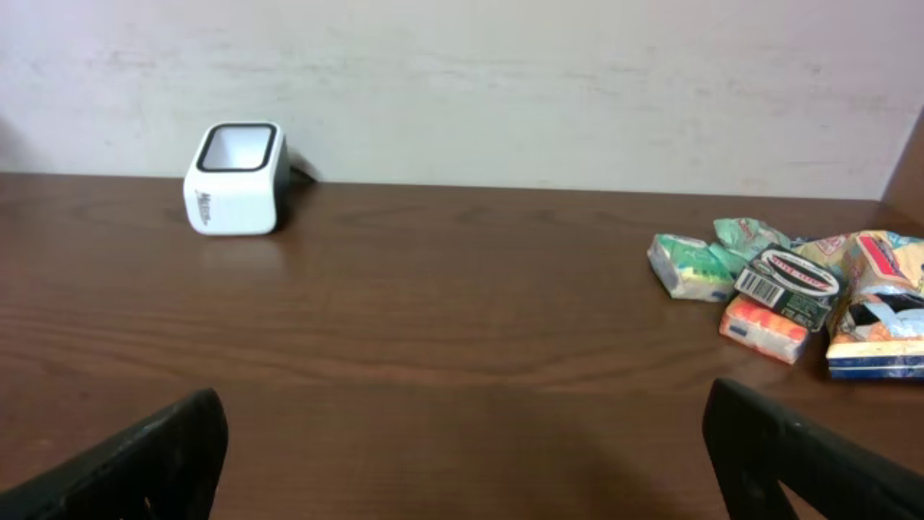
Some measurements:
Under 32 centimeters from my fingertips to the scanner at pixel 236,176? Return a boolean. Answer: false
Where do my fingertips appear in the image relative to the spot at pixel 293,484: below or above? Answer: above
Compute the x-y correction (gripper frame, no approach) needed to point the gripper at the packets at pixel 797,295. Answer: right 25 centimeters, then down 10 centimeters
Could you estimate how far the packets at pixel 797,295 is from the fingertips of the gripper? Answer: 36 centimeters
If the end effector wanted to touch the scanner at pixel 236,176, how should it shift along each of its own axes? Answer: left 22 centimeters, then down 5 centimeters, then forward 38 centimeters
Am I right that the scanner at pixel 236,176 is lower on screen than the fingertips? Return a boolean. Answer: false
